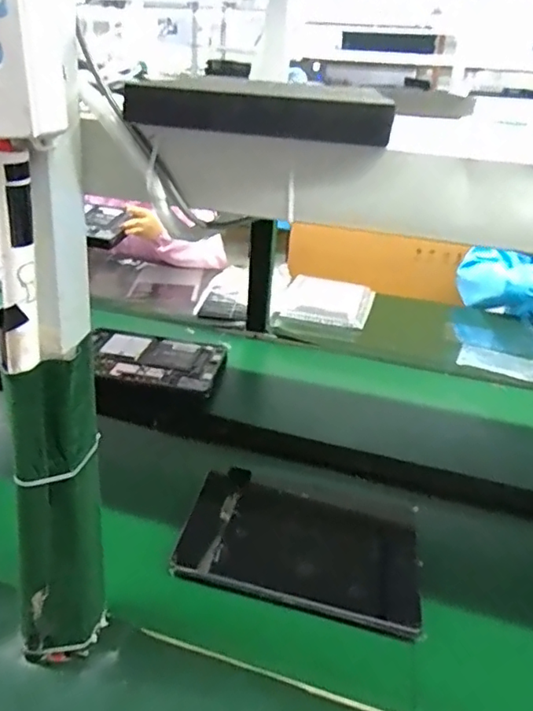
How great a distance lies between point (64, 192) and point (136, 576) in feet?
1.357

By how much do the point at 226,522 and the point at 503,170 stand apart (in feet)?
1.583

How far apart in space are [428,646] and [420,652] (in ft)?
0.038

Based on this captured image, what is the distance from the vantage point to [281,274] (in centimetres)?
139.1

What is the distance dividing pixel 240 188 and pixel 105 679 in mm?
427

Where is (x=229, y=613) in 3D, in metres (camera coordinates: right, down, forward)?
(-0.038, 0.253, 0.580)

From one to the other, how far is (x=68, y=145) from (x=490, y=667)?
0.586 metres

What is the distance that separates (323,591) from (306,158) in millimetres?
451

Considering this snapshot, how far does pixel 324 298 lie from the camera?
1290 millimetres

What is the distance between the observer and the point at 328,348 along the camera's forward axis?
3.560ft

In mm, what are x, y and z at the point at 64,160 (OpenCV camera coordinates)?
(-123, -119, 319)

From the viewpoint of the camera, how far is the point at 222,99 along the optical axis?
0.294 m

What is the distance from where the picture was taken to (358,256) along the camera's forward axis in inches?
68.44

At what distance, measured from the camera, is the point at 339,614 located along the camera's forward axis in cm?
57.6

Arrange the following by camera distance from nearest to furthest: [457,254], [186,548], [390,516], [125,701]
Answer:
[125,701]
[186,548]
[390,516]
[457,254]

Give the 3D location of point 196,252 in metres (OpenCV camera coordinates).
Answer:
(-0.194, -0.287, 1.479)

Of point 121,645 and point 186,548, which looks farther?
point 186,548

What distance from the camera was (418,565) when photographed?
0.636 meters

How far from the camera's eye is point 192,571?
59.5 centimetres

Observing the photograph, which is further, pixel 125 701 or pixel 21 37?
pixel 125 701

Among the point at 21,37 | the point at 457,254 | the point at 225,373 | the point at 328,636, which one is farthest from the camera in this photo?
the point at 457,254

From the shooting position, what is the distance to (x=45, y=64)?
270 millimetres
